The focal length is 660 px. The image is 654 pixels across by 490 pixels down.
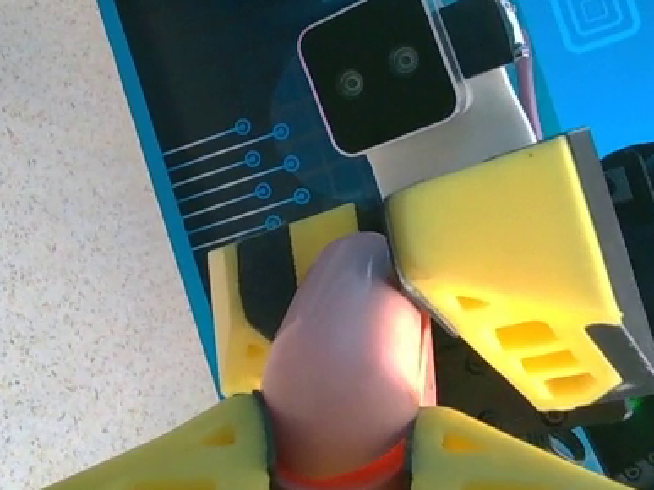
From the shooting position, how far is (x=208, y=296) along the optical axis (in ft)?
2.42

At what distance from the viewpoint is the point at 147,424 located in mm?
518

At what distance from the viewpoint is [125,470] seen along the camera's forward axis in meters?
0.08

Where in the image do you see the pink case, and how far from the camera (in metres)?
[342, 338], 0.085 metres

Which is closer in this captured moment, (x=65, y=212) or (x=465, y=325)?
(x=465, y=325)

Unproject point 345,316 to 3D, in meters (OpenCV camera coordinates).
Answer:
(0.003, 0.009, 0.089)

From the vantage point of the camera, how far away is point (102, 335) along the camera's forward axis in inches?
19.42

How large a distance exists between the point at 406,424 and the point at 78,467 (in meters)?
0.40

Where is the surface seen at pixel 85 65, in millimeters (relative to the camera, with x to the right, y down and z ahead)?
(-220, -164, 590)

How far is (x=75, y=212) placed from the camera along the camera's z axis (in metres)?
0.50

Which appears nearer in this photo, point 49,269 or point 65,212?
point 49,269

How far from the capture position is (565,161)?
11.1cm

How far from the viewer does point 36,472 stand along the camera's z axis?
386 mm

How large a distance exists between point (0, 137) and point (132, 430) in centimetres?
22.9

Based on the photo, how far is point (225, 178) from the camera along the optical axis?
0.72m

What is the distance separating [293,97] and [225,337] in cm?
59.6

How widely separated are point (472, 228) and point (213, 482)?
0.181ft

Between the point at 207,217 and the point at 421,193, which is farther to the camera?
the point at 207,217
